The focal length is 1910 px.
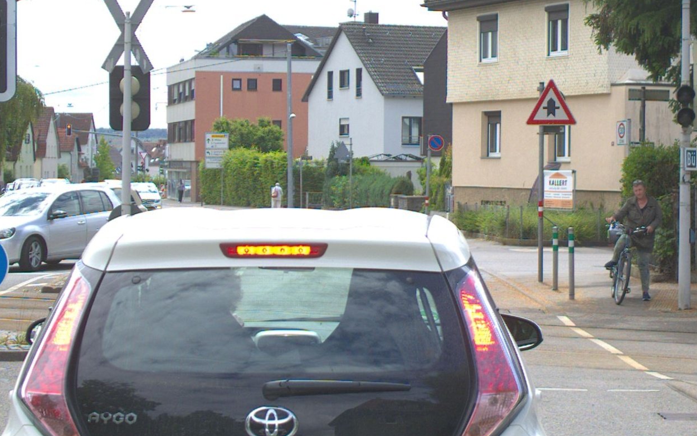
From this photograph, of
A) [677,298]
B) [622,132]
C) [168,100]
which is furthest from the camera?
[622,132]

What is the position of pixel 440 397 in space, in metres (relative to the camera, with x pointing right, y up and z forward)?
(0.24, -0.47, 5.03)

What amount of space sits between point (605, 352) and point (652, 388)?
145 inches

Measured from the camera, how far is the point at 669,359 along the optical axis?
1954 centimetres

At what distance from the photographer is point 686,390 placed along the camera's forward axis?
641 inches

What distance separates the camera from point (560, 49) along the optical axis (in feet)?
175

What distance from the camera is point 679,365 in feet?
62.2

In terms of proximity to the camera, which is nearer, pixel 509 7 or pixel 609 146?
pixel 609 146

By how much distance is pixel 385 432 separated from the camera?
4968mm

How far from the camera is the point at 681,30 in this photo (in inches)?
1205

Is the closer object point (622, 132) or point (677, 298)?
point (677, 298)

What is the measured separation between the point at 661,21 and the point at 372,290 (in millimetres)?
21413

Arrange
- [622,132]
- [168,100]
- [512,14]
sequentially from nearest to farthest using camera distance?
[168,100], [622,132], [512,14]

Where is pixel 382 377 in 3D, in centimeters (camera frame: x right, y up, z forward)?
(9, -43, 520)

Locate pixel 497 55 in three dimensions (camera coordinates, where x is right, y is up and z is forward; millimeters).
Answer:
(4410, 4777, 56538)

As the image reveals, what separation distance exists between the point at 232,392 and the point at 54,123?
69.1m

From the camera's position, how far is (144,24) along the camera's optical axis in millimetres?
29646

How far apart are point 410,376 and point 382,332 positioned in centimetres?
20

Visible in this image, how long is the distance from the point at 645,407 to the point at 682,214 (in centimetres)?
1422

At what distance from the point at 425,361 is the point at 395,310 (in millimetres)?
164

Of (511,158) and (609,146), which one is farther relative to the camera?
(511,158)

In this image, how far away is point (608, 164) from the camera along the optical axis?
5129 centimetres

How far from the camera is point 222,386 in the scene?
496 centimetres
